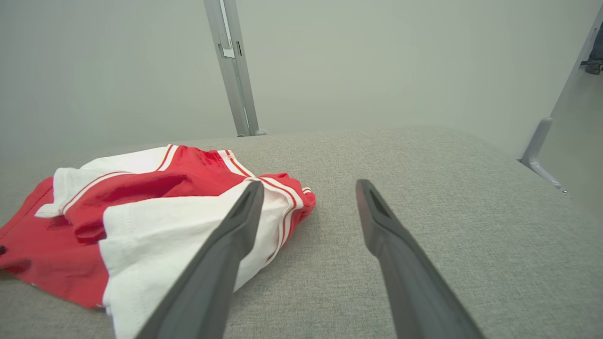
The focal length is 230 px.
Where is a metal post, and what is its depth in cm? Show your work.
Pixel: (235, 70)
Edges: (220, 69), (246, 64)
Apparent size = √((246 - 220)² + (69 - 64)²) = 26 px
Actual size ≈ 7.4 cm
Distance from the camera = focal length × actual size / apparent size = 230 × 7.4 / 26 = 65.5 cm
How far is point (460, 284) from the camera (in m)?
0.177
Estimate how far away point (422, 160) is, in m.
0.325
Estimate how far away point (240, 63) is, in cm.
65.5
